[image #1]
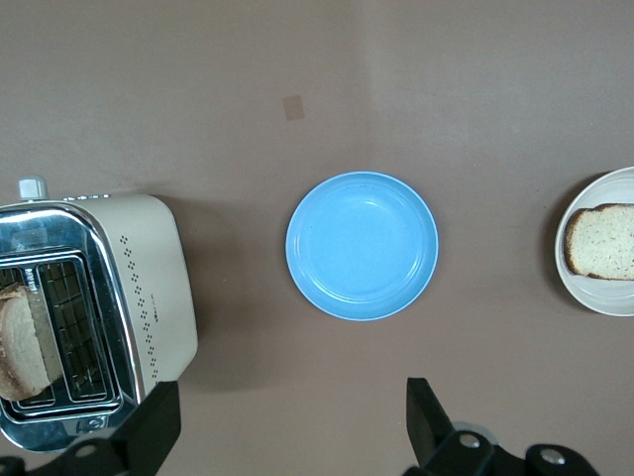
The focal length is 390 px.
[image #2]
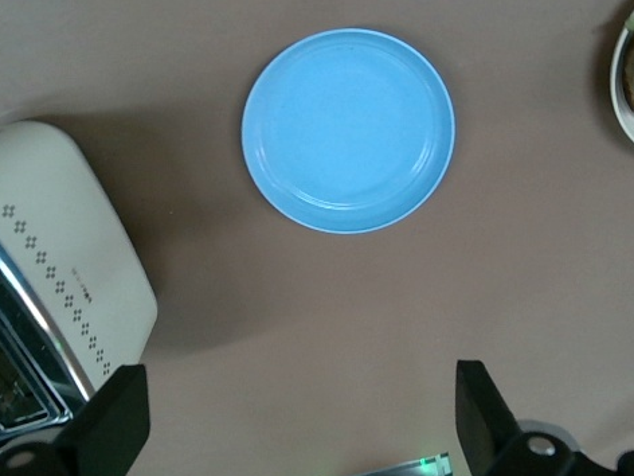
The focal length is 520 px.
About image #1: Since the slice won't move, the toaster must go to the right in the image to meet it.
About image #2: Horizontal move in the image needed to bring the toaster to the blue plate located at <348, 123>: right.
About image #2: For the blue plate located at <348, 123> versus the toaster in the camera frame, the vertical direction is up.
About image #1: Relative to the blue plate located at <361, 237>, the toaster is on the left in the image.
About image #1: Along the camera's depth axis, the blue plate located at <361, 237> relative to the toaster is farther.
